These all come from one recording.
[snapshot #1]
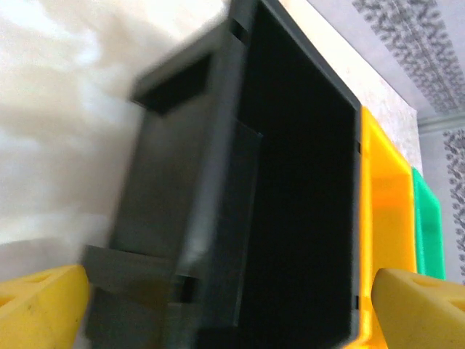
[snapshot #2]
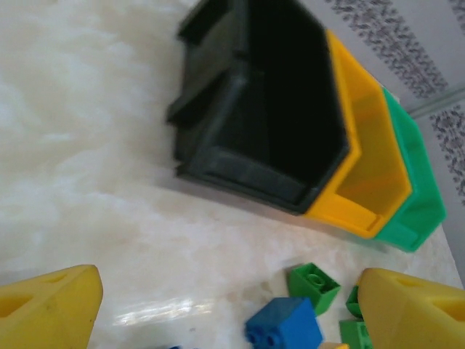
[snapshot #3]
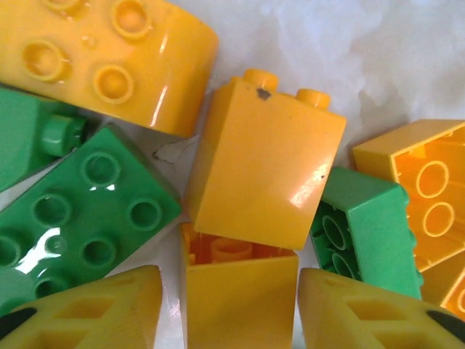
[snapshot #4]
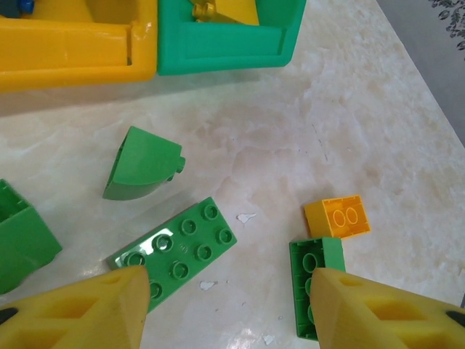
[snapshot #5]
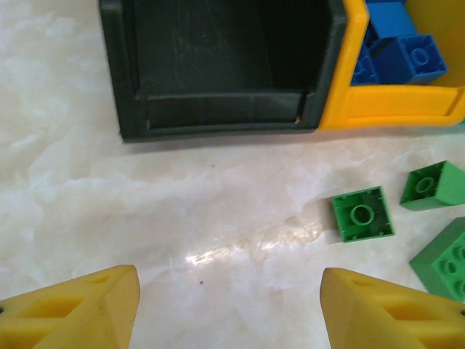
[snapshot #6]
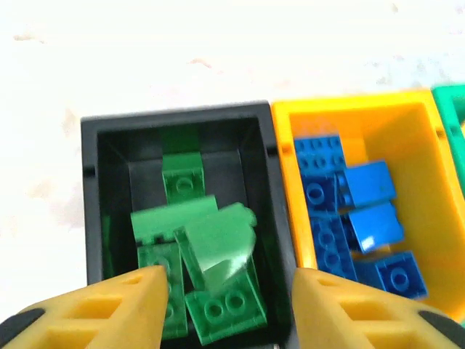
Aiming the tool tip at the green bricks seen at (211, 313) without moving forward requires 13 mm left and 96 mm down.
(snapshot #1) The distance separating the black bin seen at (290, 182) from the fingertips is 120 mm.
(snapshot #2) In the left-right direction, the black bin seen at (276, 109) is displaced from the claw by 46 mm right.
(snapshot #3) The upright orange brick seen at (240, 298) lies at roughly 82 mm from the camera.
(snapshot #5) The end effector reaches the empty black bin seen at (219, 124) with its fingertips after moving 7 mm left, 26 mm up and 93 mm forward.
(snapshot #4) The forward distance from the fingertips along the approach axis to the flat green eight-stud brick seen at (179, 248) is 49 mm.
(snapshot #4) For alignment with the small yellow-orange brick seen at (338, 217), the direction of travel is right.
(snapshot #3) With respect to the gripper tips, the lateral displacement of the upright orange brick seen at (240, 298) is 3 mm right.
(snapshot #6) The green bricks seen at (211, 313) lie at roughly 194 mm from the camera.
